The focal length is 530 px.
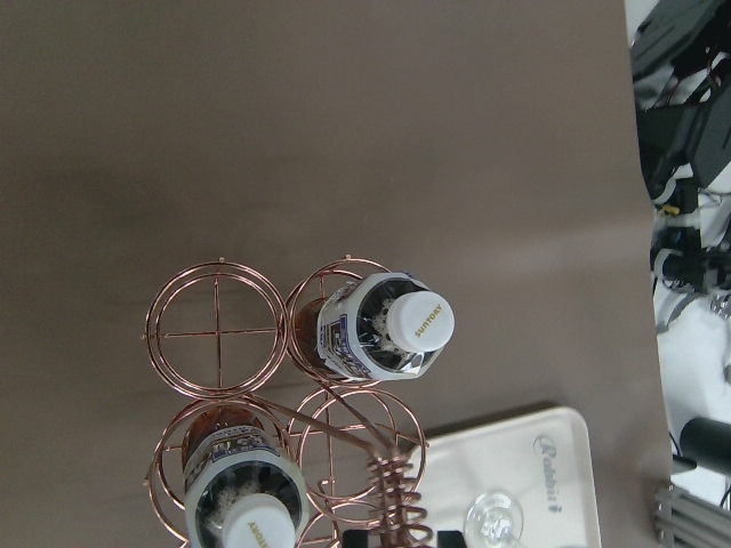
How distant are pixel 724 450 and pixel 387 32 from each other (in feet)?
1.928

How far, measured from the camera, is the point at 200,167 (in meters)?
0.478

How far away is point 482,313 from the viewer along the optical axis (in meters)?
0.567

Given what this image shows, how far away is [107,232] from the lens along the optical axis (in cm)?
45.6

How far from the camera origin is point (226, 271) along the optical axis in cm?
49.0

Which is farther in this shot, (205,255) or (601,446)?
(601,446)

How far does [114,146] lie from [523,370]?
46.3cm

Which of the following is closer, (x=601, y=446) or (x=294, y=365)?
(x=294, y=365)

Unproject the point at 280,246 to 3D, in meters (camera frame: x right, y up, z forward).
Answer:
(-0.081, 0.029, 0.502)

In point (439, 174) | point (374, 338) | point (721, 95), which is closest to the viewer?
point (374, 338)

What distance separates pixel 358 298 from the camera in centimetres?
32.0

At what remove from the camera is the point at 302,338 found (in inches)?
17.81

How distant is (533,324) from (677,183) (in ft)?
0.875

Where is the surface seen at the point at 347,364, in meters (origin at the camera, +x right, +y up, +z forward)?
(-0.012, -0.056, 0.337)

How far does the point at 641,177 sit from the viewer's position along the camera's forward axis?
0.626m

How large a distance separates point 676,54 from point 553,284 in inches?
12.93

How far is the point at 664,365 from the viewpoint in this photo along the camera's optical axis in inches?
25.45

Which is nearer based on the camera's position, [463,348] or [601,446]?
[463,348]

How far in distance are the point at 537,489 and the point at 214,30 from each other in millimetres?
576

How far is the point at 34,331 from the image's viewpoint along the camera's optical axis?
441 mm

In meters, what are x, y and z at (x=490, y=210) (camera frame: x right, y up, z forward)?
(0.133, 0.071, 0.568)

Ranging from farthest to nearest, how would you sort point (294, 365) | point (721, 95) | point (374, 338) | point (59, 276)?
point (721, 95)
point (294, 365)
point (59, 276)
point (374, 338)
